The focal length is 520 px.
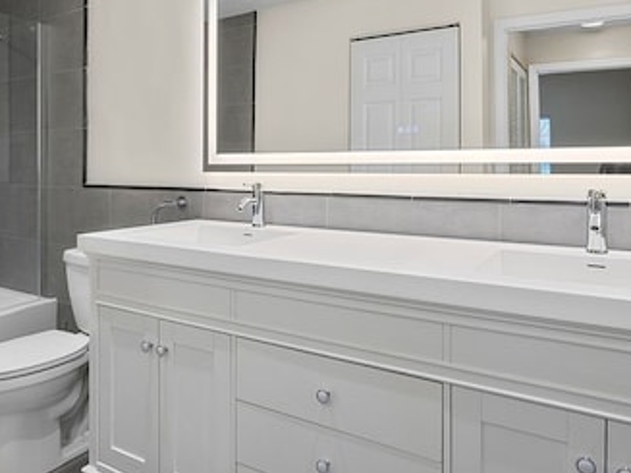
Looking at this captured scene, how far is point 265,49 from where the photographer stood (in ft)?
6.59

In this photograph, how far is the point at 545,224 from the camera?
1503 mm

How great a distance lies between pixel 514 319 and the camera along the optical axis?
1.05 meters

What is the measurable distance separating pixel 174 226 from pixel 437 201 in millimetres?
1001

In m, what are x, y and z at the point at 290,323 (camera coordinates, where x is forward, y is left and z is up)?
(1.34, 0.06, -0.21)

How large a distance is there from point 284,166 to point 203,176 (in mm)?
417

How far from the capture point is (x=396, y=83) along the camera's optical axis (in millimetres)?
1733

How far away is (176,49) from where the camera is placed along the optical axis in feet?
7.38

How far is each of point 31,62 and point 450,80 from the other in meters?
2.30

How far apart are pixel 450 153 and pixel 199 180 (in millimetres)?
1120

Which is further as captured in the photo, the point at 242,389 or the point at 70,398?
the point at 70,398

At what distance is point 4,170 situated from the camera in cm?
287

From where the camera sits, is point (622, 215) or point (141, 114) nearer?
point (622, 215)

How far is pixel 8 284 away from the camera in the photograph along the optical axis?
296 cm

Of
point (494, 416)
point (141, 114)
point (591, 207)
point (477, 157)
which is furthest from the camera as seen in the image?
point (141, 114)

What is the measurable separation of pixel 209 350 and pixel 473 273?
2.53 ft

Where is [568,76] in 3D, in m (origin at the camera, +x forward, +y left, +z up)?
(1.47, -0.74, 0.47)

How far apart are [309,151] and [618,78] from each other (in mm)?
1024

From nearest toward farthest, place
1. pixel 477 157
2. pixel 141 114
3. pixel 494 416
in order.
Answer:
pixel 494 416, pixel 477 157, pixel 141 114

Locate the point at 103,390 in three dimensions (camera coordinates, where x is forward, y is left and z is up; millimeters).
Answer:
(1787, 696, -494)

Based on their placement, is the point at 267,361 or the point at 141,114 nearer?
the point at 267,361

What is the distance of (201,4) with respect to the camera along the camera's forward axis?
2.15 metres

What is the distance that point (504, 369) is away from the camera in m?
1.08
